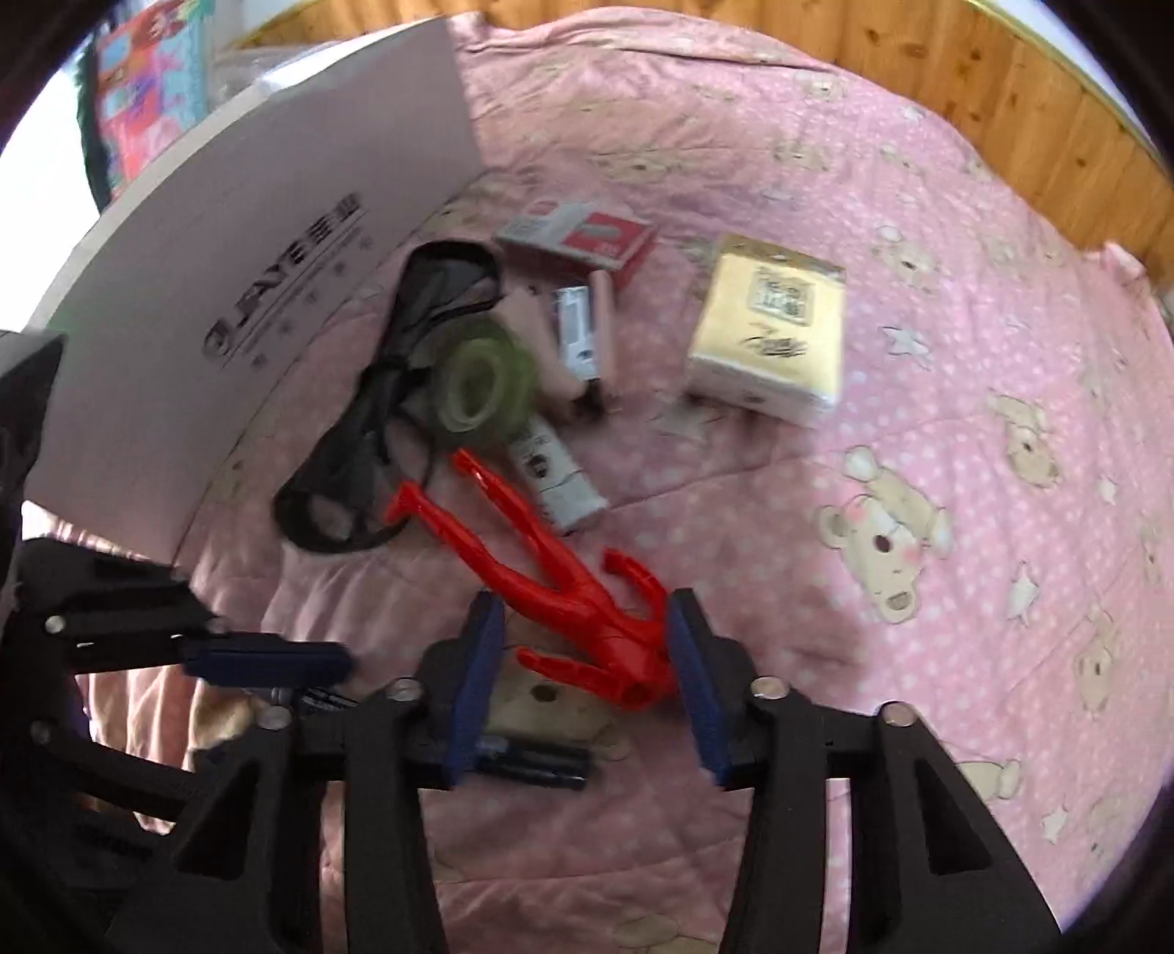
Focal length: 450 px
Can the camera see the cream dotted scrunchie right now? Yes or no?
No.

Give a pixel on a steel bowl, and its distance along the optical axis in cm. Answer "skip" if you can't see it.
skip

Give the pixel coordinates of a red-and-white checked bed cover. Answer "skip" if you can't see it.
skip

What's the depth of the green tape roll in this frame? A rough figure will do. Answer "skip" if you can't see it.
15 centimeters.

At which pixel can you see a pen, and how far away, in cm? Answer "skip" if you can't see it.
[535, 764], 11 centimeters

